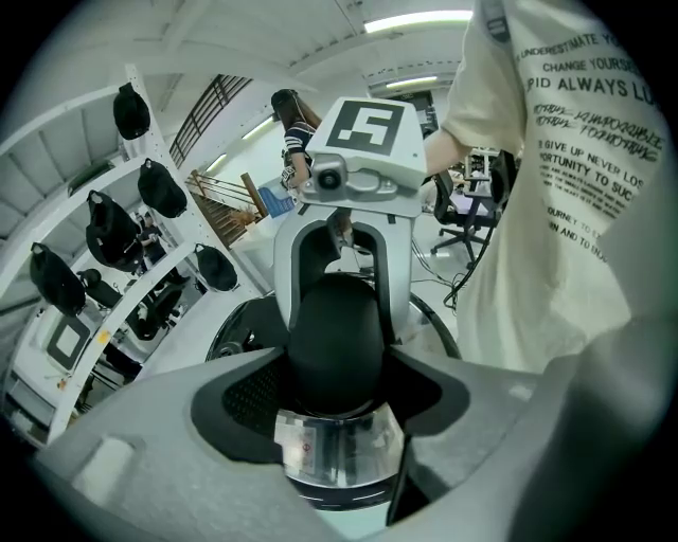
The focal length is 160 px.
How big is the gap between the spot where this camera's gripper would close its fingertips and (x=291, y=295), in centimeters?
5.2

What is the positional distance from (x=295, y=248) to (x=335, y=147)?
82 millimetres

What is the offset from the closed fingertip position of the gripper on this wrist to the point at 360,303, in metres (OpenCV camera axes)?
(0.011, -0.028, 0.005)

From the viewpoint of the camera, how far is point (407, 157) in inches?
3.55

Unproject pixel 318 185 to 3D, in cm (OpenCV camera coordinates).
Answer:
(-1.2, -6.4, 11.4)

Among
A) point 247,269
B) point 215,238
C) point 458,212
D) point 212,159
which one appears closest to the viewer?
point 215,238

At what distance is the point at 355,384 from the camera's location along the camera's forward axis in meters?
0.083

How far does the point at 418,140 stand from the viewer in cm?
8.6

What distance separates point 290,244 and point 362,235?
5.8 cm

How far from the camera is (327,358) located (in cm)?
8.9

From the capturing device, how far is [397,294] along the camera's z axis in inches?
4.01

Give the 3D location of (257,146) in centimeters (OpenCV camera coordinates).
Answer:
(-206.1, -332.3, 346.9)

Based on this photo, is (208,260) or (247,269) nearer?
(208,260)

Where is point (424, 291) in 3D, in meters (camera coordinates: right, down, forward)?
(0.748, 0.189, 1.222)

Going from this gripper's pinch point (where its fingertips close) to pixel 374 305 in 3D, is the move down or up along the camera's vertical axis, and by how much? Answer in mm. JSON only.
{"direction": "up", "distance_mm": 30}

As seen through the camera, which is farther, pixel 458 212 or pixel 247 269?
pixel 247 269

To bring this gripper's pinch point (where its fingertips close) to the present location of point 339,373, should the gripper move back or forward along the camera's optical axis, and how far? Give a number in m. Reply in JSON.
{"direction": "back", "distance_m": 0.025}

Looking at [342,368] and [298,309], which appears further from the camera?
[298,309]

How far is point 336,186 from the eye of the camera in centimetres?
11.4

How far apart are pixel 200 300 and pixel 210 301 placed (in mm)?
165

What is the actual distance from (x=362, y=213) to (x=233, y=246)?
58.62 inches

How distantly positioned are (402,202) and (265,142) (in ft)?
16.573

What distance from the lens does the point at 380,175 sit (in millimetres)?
111

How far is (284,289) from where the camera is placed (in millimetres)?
115

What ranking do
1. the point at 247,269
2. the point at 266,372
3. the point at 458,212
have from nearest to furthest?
the point at 266,372 → the point at 458,212 → the point at 247,269

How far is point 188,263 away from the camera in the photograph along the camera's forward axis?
36.75 inches

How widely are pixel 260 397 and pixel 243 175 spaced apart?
4.383 metres
